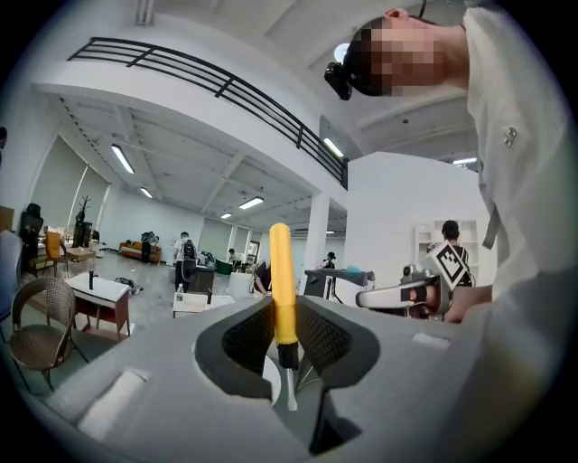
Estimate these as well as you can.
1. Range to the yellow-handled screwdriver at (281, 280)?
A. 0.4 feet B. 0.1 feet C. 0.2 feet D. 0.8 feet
A
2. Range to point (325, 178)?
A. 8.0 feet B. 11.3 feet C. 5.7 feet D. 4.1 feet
A
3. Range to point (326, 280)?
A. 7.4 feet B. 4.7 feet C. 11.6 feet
B
